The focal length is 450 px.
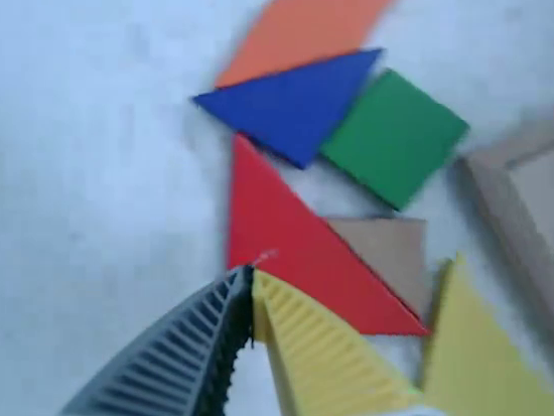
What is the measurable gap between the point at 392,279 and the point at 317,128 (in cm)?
5.7

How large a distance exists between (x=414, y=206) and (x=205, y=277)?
0.076 metres

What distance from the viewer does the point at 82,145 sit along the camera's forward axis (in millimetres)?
166

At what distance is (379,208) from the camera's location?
0.508 ft

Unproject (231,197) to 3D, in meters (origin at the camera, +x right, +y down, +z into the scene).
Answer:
(-0.016, -0.004, 0.159)

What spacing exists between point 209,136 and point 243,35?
3.7 centimetres

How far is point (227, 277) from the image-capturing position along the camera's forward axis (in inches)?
4.78

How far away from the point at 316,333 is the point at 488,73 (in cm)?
10.6

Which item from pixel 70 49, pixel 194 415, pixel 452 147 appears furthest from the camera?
pixel 70 49

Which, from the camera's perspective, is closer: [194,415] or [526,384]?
[194,415]

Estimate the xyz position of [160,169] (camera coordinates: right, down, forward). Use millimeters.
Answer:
(-42, -14, 163)

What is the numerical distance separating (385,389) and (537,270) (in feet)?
0.283

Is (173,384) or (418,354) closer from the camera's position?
(173,384)

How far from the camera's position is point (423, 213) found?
154 mm

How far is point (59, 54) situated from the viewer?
167mm

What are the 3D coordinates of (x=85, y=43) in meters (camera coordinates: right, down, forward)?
(-0.070, -0.060, 0.166)

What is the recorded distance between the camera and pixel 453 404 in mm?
149

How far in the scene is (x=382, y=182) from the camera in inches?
5.78

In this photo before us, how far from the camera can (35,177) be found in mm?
169

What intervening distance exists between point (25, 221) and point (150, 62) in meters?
0.074

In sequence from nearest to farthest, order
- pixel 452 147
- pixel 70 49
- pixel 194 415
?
pixel 194 415 < pixel 452 147 < pixel 70 49

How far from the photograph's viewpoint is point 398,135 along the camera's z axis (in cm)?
14.7

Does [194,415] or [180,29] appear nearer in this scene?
[194,415]
